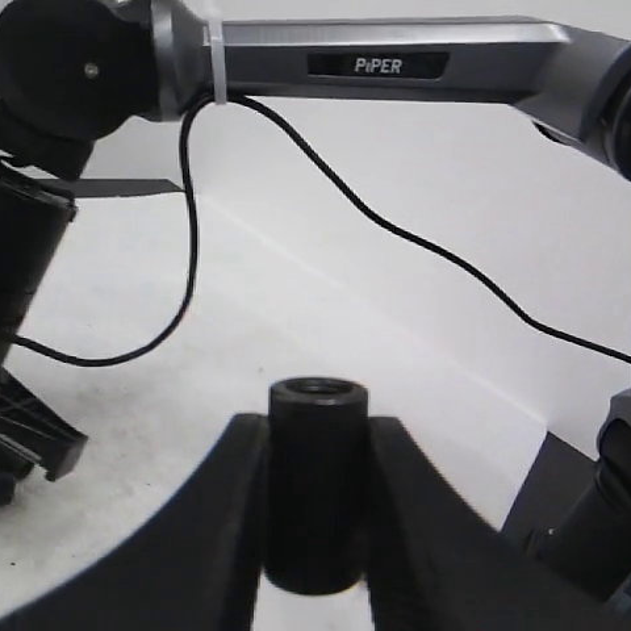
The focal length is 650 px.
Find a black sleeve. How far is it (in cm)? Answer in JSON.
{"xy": [318, 526], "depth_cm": 10.4}
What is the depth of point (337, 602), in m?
0.407
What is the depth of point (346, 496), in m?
0.105
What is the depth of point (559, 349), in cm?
74.5
